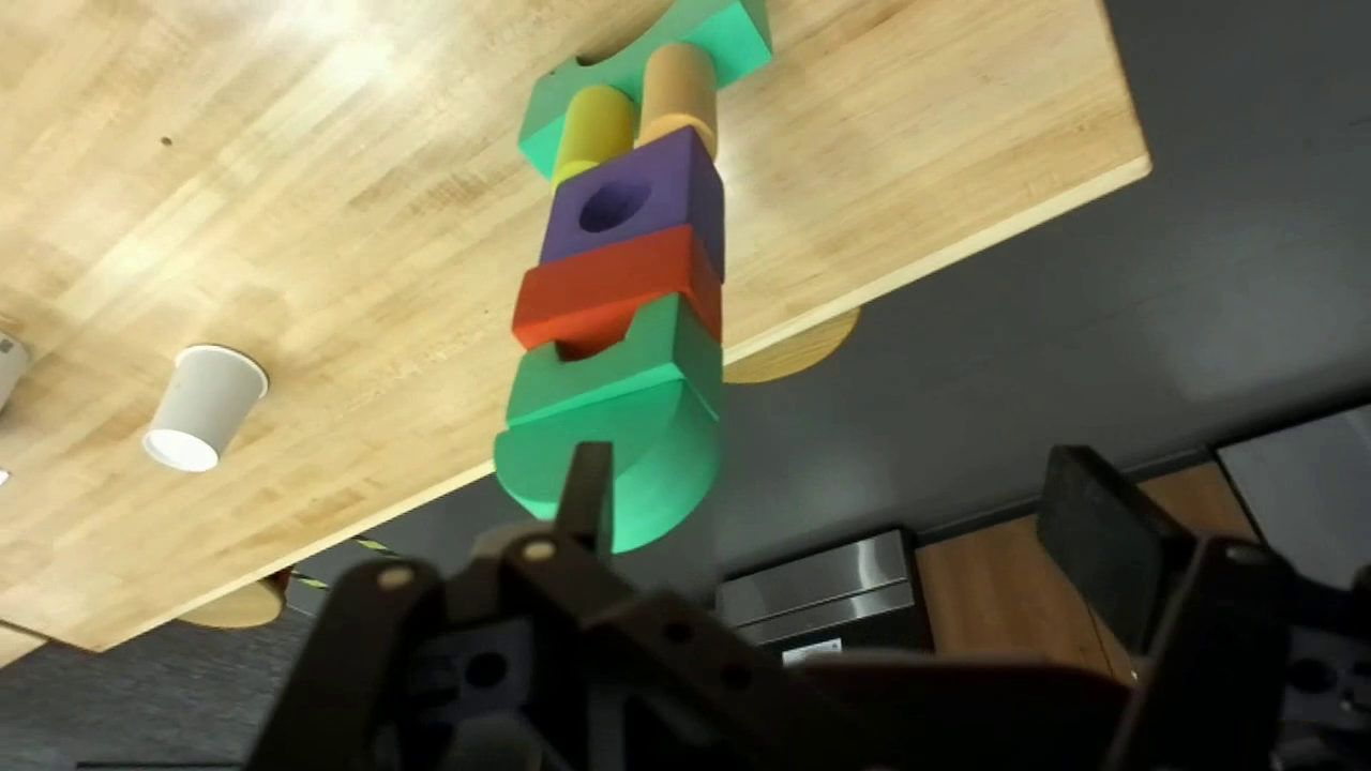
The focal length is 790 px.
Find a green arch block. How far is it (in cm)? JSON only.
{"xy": [668, 351], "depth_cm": 27.2}
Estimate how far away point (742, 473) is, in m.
2.64
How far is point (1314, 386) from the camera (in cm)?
239.7
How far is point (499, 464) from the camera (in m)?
0.29
